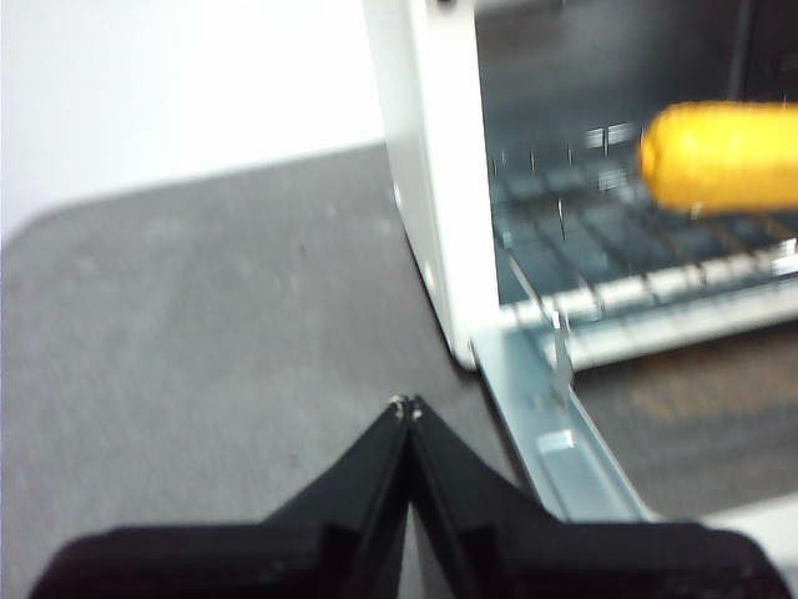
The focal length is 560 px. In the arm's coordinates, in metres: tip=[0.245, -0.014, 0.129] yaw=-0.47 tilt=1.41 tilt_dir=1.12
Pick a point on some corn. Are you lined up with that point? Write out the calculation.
Corn: at (730, 155)
Where the gripper would land, going straight down: below the picture
Offset right in the picture ≈ 0.143 m
Offset up in the picture ≈ 0.159 m
Picture right, in the arm's axes = (cos(yaw), sin(yaw)) = (cos(-0.47), sin(-0.47)) = (0.892, -0.453)
Picture up, in the arm's axes = (-sin(yaw), cos(yaw)) = (0.453, 0.892)
Move = offset right × picture right + offset up × picture up = 0.143 × (0.892, -0.453) + 0.159 × (0.453, 0.892) = (0.200, 0.077) m
Goal = tip + move = (0.245, -0.014) + (0.200, 0.077) = (0.445, 0.063) m
Distance to move = √(0.200² + 0.077²) = 0.214 m
Lined up (within 0.02 m)? 0.214 ≥ 0.02, so no
